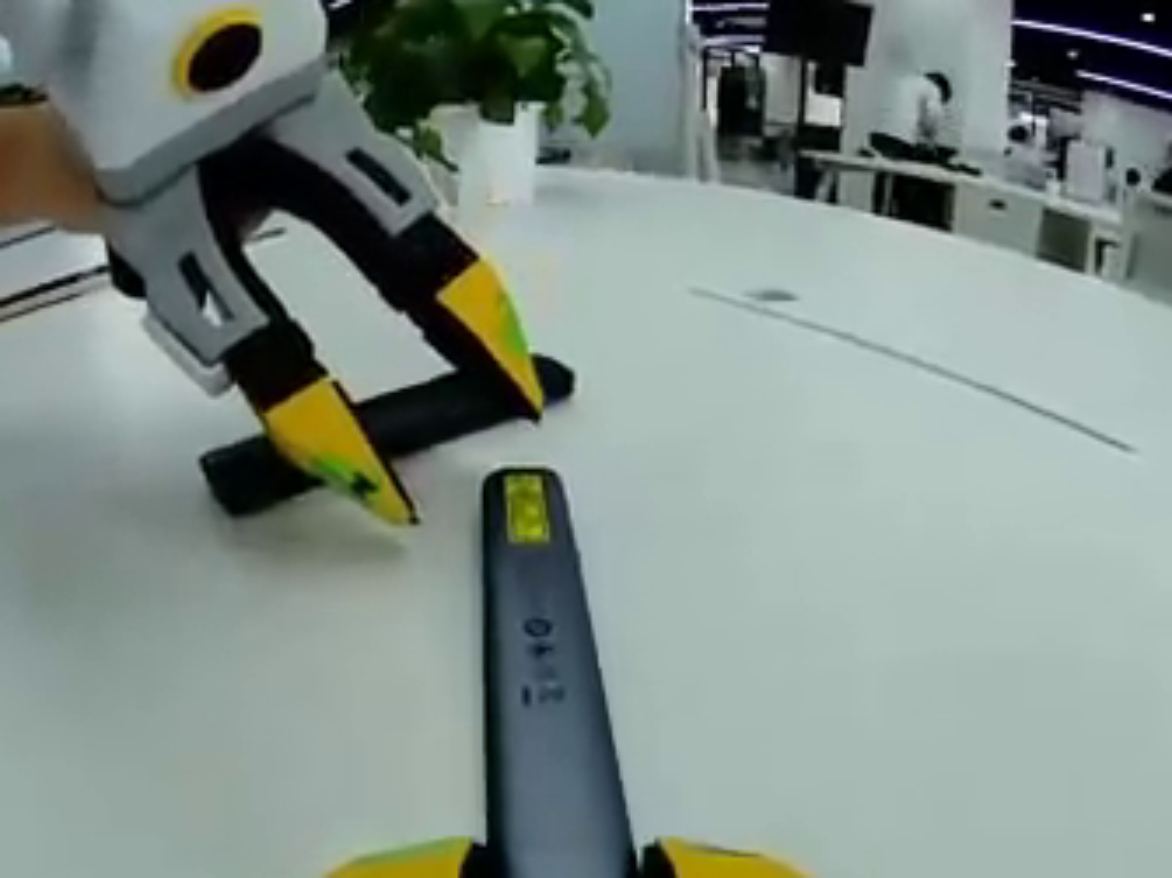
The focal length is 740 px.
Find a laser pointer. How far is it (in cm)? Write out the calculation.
Pixel: (544, 676)
Edge pixels: (482, 728), (608, 726)
Size in the image = sqrt((608 - 482)**2 + (728 - 726)**2) = 126 px
Physical size ~ 2.4 cm
Distance = focal length * physical size / size in the image = 740 * 2.4 / 126 = 14.1 cm
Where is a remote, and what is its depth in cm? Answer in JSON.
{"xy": [400, 425], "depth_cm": 25.8}
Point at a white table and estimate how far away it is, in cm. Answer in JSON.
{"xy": [1047, 711], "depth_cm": 14.8}
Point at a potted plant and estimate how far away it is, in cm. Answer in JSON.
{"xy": [481, 64], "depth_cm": 68.4}
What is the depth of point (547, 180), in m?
1.110
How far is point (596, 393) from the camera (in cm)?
31.2
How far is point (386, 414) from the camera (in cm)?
25.9
